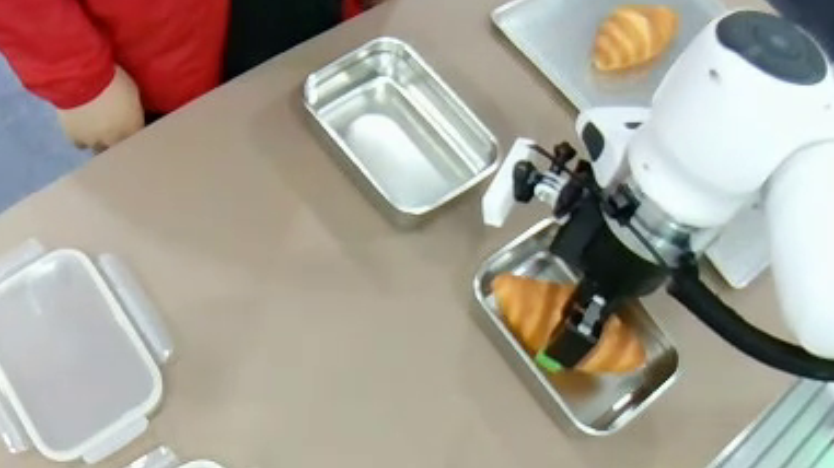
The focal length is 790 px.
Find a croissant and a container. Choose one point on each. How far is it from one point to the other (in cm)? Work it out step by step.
Croissant: pixel (635, 36), depth ~ 78.5 cm
Container: pixel (401, 134), depth ~ 78.2 cm
Gap in the image plane ~ 30.0 cm
Depth gap = 78.5 - 78.2 = 0.3 cm
Total distance = sqrt(gap in the image plane**2 + depth gap**2) = sqrt(30.0**2 + 0.3**2) = 30.0 cm
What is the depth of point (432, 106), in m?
0.765
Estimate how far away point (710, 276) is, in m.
0.743
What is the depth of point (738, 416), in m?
0.695
